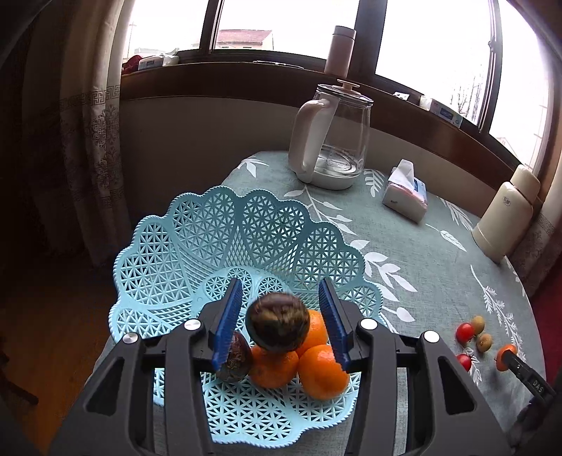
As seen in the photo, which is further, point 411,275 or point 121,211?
point 121,211

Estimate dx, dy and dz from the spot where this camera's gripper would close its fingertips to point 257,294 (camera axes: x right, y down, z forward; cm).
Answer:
(-2.0, 2.6, 6.8)

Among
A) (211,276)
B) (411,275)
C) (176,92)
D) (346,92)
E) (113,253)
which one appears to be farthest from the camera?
(113,253)

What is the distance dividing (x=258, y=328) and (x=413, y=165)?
2.144 feet

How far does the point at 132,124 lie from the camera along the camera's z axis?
1.987 feet

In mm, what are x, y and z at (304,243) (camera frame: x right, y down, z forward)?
(27, 14, 230)

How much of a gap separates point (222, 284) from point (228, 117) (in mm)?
540

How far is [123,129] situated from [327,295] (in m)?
0.923

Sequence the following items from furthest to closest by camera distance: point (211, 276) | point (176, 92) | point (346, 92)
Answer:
point (176, 92)
point (346, 92)
point (211, 276)

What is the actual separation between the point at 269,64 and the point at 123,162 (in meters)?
0.702

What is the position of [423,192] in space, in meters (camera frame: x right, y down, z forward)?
(0.310, -0.082, 0.384)

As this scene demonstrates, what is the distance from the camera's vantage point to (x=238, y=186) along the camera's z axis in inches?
13.25

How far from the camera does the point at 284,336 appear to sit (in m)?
0.098

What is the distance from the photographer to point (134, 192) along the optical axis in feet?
2.588

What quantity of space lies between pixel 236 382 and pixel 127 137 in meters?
0.899

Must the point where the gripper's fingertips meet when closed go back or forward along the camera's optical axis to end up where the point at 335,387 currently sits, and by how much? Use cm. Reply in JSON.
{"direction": "back", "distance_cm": 1.9}

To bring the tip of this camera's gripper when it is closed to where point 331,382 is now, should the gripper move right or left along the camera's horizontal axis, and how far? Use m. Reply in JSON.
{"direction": "right", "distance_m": 0.034}

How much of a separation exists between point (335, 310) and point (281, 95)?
1.888 ft

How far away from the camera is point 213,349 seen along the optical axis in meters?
0.067

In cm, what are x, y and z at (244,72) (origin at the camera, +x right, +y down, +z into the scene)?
(-9.5, -43.5, 47.7)

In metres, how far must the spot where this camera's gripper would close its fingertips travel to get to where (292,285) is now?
0.093

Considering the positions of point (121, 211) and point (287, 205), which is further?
point (121, 211)

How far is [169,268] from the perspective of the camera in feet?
0.538

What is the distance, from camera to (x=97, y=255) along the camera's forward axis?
819 millimetres

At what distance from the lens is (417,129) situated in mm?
480

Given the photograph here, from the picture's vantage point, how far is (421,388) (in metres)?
0.044
